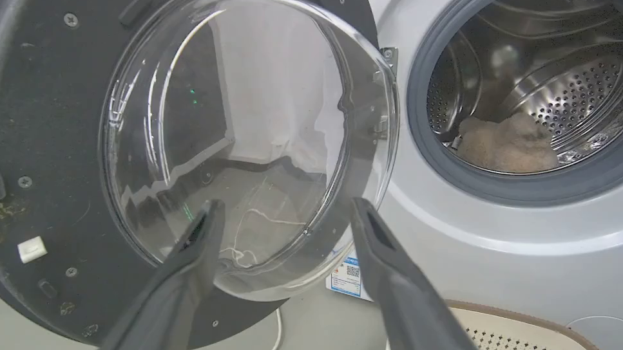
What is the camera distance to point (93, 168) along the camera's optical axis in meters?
0.214

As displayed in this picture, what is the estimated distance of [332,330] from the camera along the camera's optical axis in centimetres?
67.3

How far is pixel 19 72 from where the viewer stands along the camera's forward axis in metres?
0.175

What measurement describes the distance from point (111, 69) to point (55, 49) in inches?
1.33

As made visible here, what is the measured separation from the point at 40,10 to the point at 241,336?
0.675m

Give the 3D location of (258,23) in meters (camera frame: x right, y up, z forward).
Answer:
(-0.042, 0.121, 0.253)

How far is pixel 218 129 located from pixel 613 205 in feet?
1.828

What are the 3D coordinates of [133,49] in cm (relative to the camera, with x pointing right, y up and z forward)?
(-12.7, 8.9, 21.6)

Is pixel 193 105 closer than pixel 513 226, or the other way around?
pixel 193 105

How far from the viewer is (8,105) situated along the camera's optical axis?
0.175 meters

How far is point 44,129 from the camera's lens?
0.190 metres

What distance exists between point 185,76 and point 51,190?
0.123 meters

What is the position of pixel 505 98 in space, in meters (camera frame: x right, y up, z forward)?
(0.468, 0.184, 0.786)

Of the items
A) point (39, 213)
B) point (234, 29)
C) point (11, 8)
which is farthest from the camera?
point (234, 29)

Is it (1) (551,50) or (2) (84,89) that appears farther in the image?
(1) (551,50)

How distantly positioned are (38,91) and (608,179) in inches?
25.52

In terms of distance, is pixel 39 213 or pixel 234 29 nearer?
pixel 39 213

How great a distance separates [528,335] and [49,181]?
673 mm

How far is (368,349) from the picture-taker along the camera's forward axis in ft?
2.067

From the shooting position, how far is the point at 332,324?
688 mm

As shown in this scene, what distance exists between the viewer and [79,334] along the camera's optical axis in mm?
232

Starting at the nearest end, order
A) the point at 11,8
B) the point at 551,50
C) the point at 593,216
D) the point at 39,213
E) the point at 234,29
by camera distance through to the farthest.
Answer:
1. the point at 11,8
2. the point at 39,213
3. the point at 234,29
4. the point at 593,216
5. the point at 551,50

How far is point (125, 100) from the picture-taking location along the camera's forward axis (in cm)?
21.9
